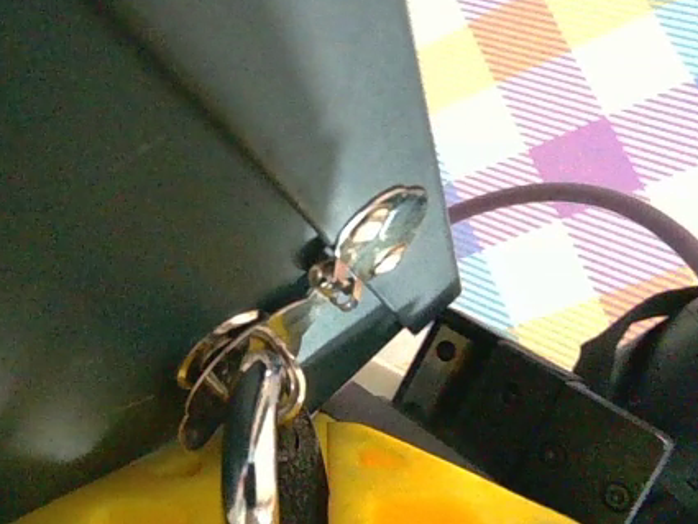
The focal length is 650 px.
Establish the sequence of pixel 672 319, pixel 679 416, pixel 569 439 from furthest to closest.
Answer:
pixel 672 319
pixel 679 416
pixel 569 439

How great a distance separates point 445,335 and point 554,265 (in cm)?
56.4

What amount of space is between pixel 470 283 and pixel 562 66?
26.6cm

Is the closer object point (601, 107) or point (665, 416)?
point (665, 416)

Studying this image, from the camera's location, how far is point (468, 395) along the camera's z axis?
0.18 meters

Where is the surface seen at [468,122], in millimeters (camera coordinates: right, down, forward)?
(139, -164, 766)

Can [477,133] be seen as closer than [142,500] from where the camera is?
No

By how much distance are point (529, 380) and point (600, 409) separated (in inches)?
0.72

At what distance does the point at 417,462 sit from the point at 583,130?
0.71m

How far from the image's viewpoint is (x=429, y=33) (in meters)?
0.80

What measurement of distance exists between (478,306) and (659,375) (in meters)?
0.52

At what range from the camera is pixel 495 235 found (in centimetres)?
73.9

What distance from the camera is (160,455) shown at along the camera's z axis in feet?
0.26

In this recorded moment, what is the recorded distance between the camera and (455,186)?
76.0cm

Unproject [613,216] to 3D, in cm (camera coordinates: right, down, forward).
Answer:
(27.5, -4.9, 70.9)

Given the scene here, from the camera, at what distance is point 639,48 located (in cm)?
72.5

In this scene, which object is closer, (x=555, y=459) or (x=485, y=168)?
(x=555, y=459)

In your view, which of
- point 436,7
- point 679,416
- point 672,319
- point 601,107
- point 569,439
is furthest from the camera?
point 436,7

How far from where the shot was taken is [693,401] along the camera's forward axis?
0.682ft

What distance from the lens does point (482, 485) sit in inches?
3.04

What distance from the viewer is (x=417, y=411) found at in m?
0.19

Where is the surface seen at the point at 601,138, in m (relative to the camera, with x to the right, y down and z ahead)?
(0.271, -0.134, 0.723)
